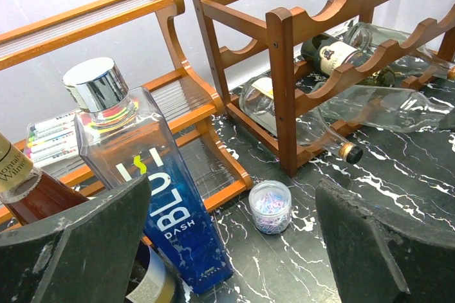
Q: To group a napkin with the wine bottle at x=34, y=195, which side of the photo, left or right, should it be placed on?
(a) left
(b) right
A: (a)
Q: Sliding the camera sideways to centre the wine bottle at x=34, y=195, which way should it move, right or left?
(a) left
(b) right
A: (a)
